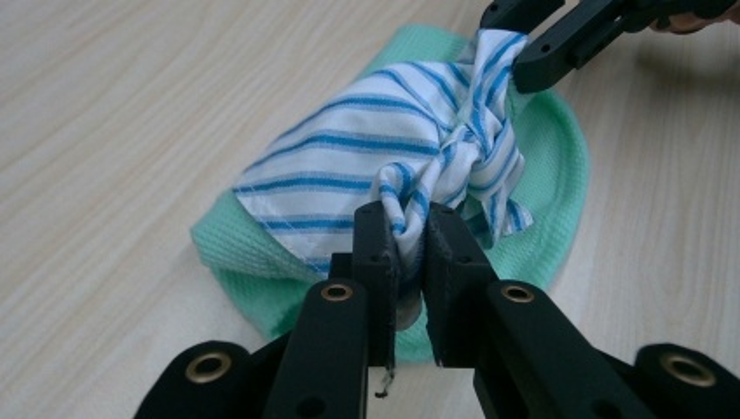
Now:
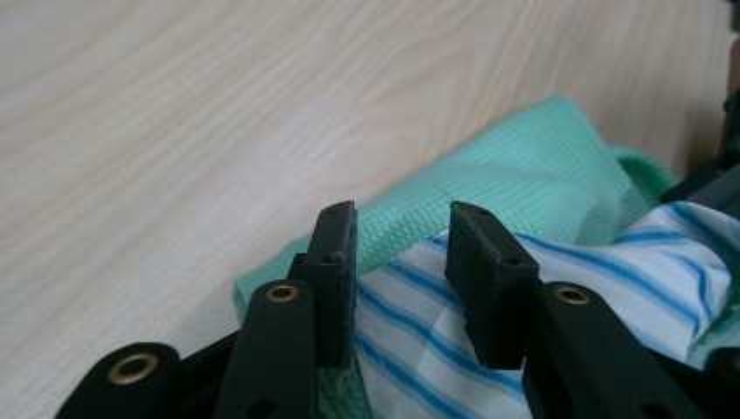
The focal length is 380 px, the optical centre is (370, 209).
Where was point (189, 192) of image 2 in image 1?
[190, 188]
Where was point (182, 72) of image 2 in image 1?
[178, 99]
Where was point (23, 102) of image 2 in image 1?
[64, 139]
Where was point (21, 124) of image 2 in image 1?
[65, 155]
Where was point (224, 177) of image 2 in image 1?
[216, 173]
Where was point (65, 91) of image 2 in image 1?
[93, 127]
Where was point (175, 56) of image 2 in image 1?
[171, 88]
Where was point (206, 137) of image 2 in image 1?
[200, 145]
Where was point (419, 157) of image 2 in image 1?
hidden
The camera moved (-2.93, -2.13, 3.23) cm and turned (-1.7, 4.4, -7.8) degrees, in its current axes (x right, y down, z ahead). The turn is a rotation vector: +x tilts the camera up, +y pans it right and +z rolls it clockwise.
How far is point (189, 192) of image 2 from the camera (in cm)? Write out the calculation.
Match in image 1: (190, 188)
Lens distortion: small
Corrected for the turn = (190, 188) rotated by (1.7, -4.4, 7.8) degrees = (158, 148)
Parallax in y = 148 - 192 = -44 px
Pixels from centre = 148 - 209 = -61 px
Depth = (focal length * move down - pixels from centre * move ahead) / parallax = (380 * (-2.13) - (-61) * 3.23) / (-44) = (-809.4 - (-197.03)) / (-44) = -612.37 / (-44) = 13.9 cm
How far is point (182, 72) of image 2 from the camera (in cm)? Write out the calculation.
Match in image 1: (178, 99)
Lens distortion: small
Corrected for the turn = (178, 99) rotated by (1.7, -4.4, 7.8) degrees = (156, 53)
Parallax in x = 156 - 182 = -26 px
Pixels from centre = 156 - 370 = -214 px
Depth = (focal length * move right - pixels from centre * move ahead) / parallax = (380 * (-2.93) - (-214) * 3.23) / (-26) = (-1113.4 - (-691.22)) / (-26) = -422.18 / (-26) = 16.2 cm
